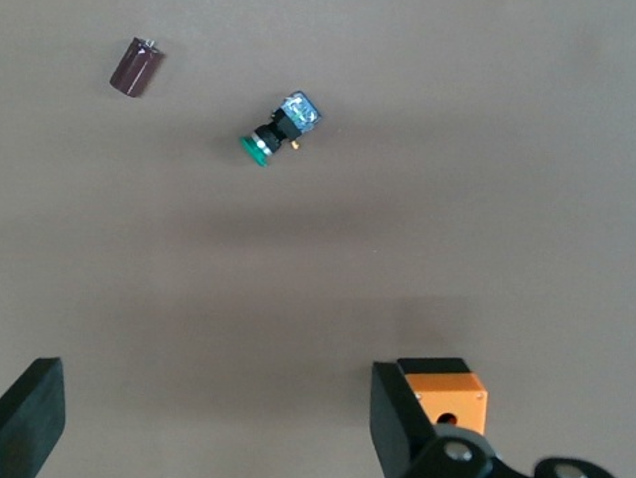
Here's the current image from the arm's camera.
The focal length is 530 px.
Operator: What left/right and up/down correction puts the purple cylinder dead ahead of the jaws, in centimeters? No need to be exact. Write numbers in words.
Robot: nine centimetres left and fourteen centimetres up
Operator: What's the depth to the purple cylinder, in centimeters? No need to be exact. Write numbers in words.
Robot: forty-nine centimetres
